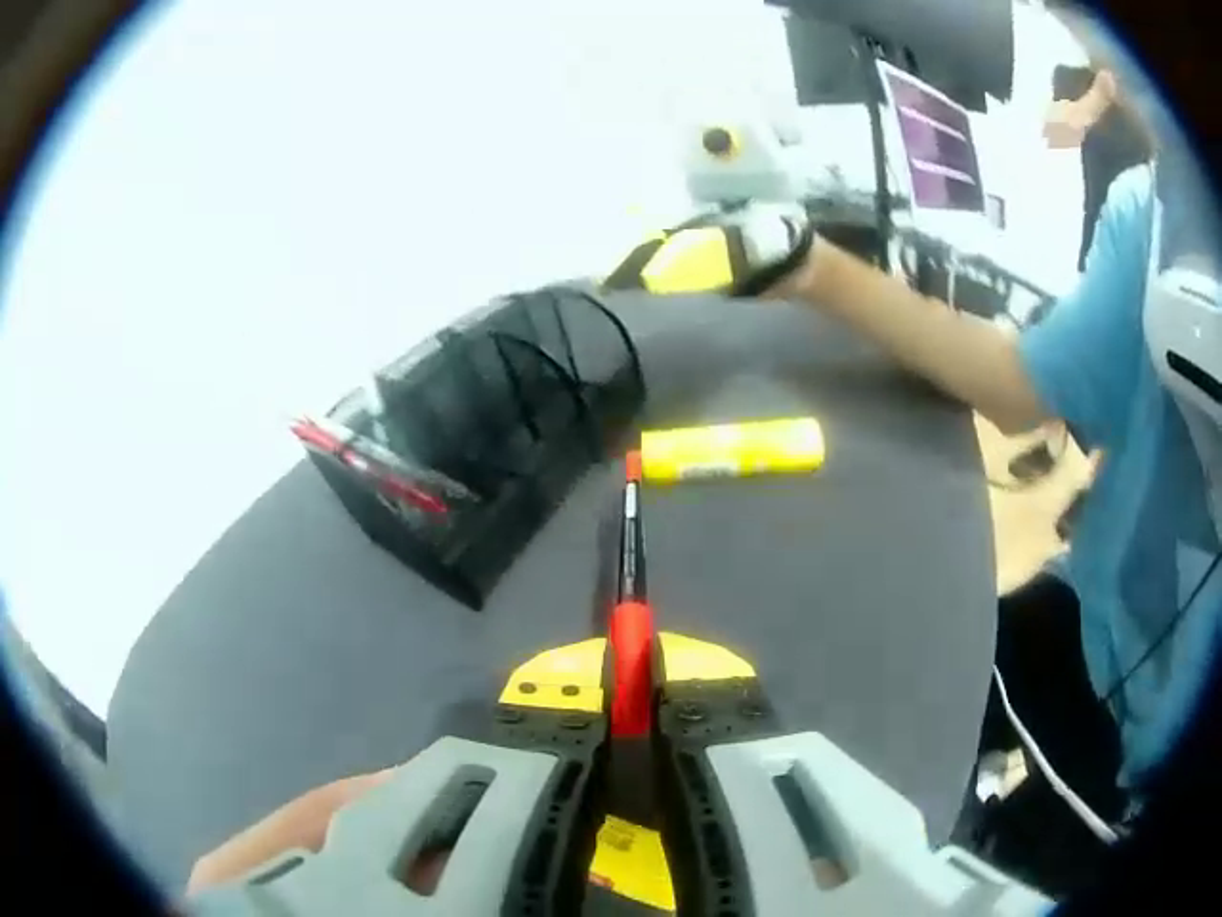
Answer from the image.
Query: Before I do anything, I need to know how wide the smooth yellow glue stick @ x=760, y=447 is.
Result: approx. 3 cm
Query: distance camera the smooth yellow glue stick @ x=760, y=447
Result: approx. 23 cm
